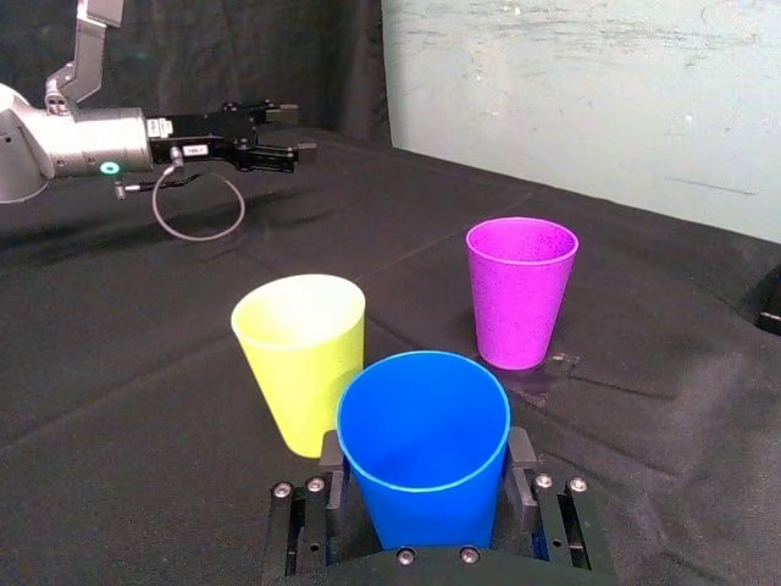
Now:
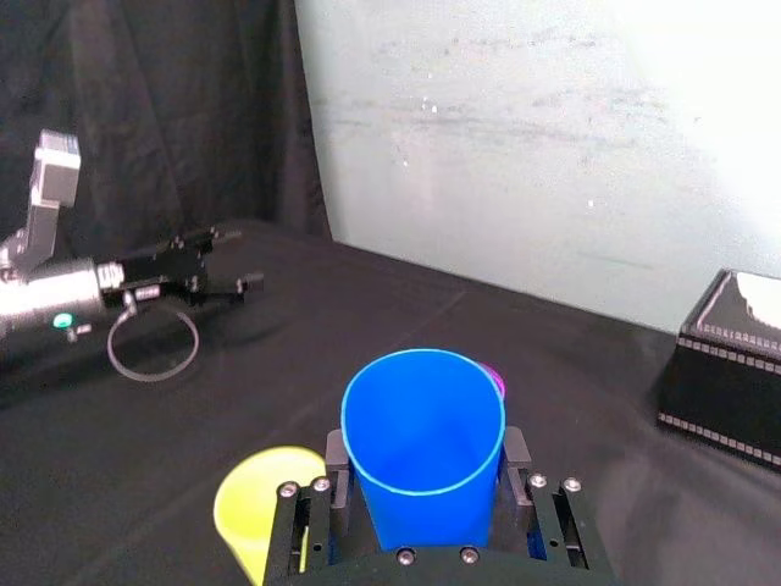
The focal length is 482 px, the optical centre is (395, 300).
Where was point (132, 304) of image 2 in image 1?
[179, 158]
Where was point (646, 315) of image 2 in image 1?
hidden
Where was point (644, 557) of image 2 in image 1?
[734, 446]
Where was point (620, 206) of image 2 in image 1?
[726, 119]
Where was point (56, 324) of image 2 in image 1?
[104, 169]
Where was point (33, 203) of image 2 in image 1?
[79, 19]
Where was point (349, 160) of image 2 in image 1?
[419, 75]
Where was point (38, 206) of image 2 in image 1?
[84, 21]
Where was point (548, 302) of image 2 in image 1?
[630, 207]
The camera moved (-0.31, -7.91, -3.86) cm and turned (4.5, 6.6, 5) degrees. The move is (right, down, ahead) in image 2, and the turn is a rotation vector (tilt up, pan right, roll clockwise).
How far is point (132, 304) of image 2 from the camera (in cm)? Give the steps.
In image 1: (179, 158)
Lens distortion: small
Corrected for the turn = (179, 158) rotated by (-4.5, -6.6, -5) degrees = (103, 213)
Disparity in y = 213 − 304 = -91 px
Pixels from centre = 213 − 300 = -87 px
Depth = (focal length × move down − pixels from centre × move ahead) / disparity = (482 × (-7.91) − (-87) × (-3.86)) / (-91) = (-3812.62 − 335.82) / (-91) = -4148.44 / (-91) = 45.6 cm
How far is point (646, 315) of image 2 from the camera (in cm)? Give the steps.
In image 1: hidden, so can't triangulate
Depth by eye ≈ 77.8 cm
